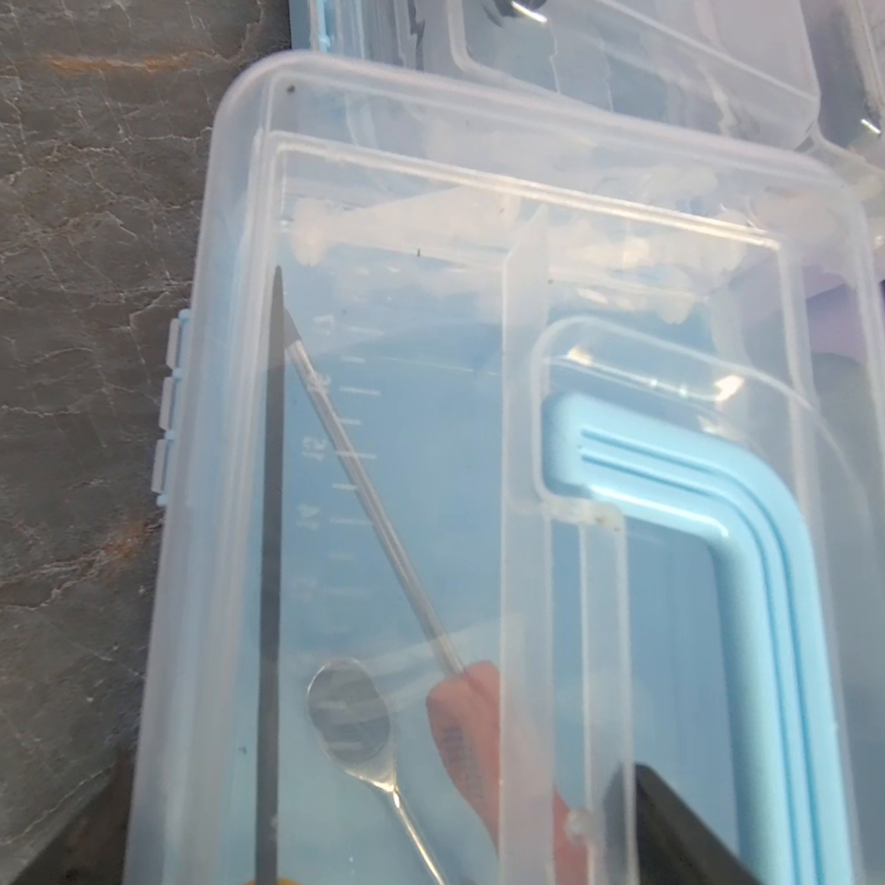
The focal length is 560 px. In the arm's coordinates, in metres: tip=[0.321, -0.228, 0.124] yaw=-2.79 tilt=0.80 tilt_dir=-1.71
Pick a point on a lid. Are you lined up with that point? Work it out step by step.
Lid: at (679, 56)
Going straight down, the gripper lands at: (220, 708)
Gap right in the picture ≈ 0.106 m
Gap up in the picture ≈ 0.186 m
Picture right, in the arm's axes = (cos(yaw), sin(yaw)) = (cos(-2.79), sin(-2.79)) = (-0.939, -0.344)
Picture up, in the arm's axes = (-sin(yaw), cos(yaw)) = (0.344, -0.939)
Move = gap right · picture right + gap up · picture up = 0.106 · (-0.939, -0.344) + 0.186 · (0.344, -0.939) = (-0.036, -0.211) m
Target = tip + move = (0.321, -0.228) + (-0.036, -0.211) = (0.285, -0.439) m
Distance to move = √((-0.036)² + (-0.211)²) = 0.214 m
Lined up (within 0.02 m)? 0.214 ≥ 0.02, so no
